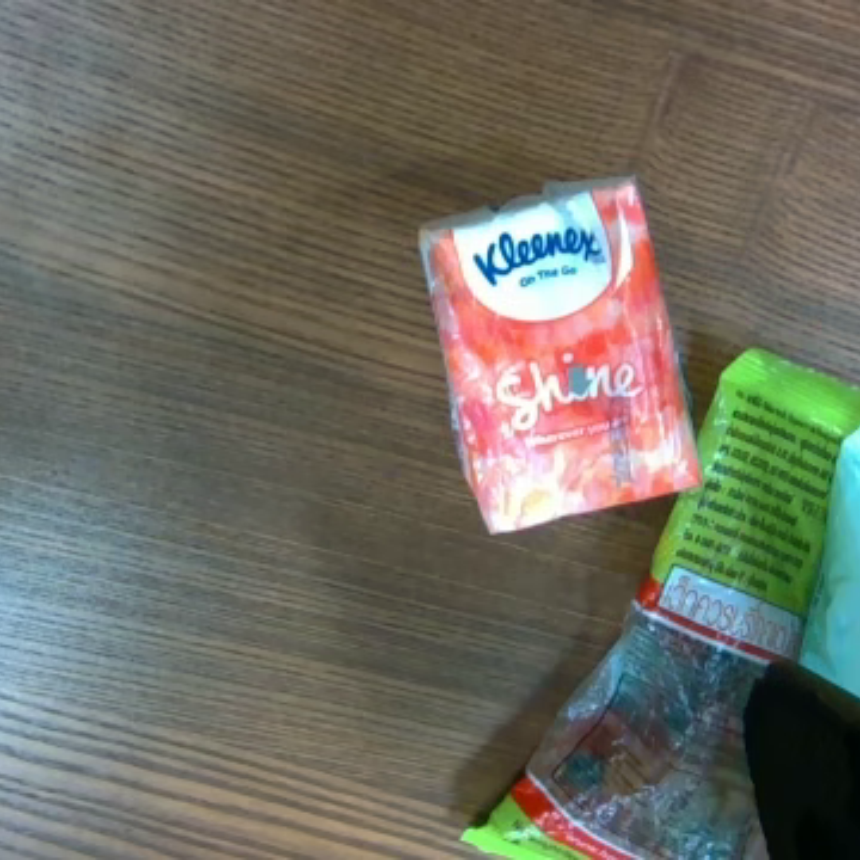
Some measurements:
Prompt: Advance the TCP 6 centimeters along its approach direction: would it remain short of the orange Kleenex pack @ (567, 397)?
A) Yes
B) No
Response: A

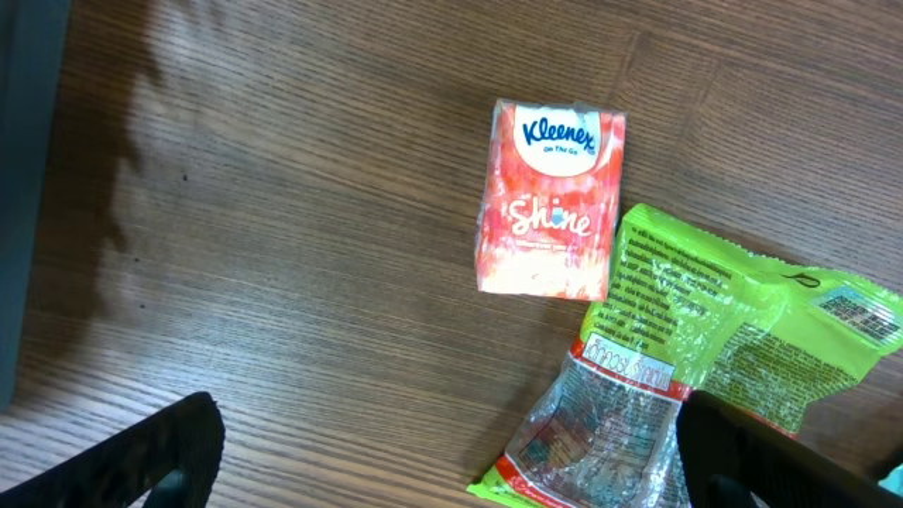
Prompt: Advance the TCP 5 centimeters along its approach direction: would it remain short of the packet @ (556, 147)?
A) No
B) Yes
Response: B

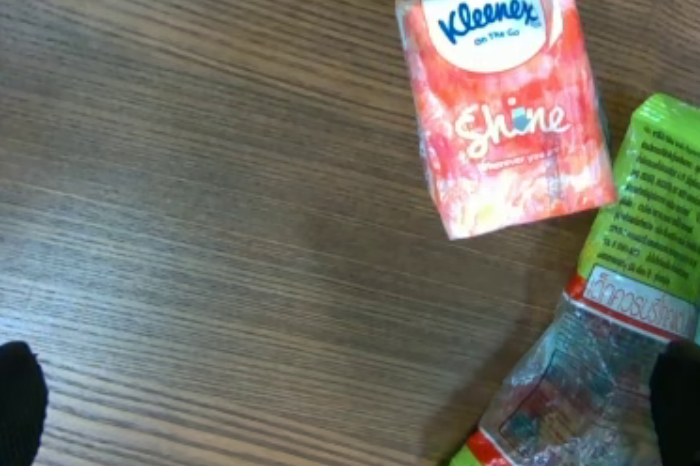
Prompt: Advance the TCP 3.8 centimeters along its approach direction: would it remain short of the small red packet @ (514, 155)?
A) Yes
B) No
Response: A

